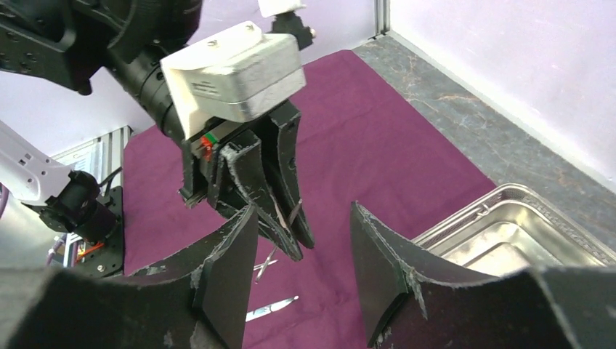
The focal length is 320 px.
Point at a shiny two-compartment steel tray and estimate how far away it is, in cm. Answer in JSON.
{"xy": [508, 234], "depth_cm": 42.9}
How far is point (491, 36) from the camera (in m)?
0.562
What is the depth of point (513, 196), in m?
0.411
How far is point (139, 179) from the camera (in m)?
0.654
